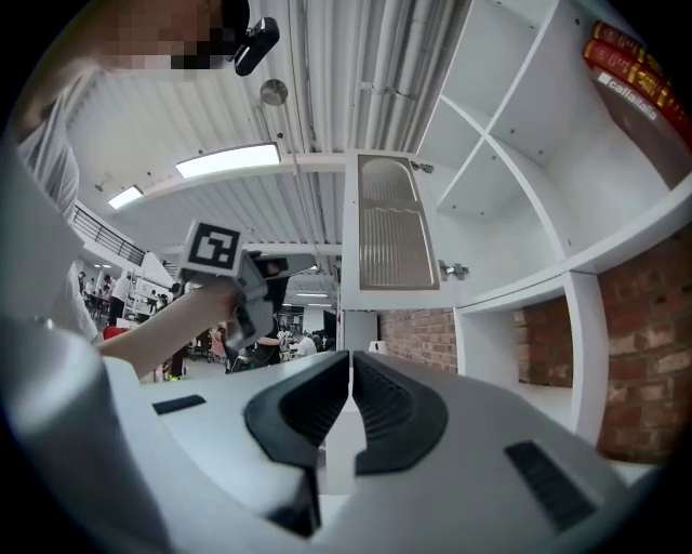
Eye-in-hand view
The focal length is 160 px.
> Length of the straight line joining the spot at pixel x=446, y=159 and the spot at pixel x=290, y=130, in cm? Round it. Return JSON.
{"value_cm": 148}
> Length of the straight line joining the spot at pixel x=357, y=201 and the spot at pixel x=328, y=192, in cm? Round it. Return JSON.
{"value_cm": 181}
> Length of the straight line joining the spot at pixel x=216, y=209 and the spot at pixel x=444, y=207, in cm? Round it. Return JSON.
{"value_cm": 321}
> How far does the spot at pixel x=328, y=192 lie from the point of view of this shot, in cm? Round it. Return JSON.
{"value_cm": 205}
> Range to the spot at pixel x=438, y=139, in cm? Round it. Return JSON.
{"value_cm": 49}
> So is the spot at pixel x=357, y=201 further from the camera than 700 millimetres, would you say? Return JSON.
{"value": false}
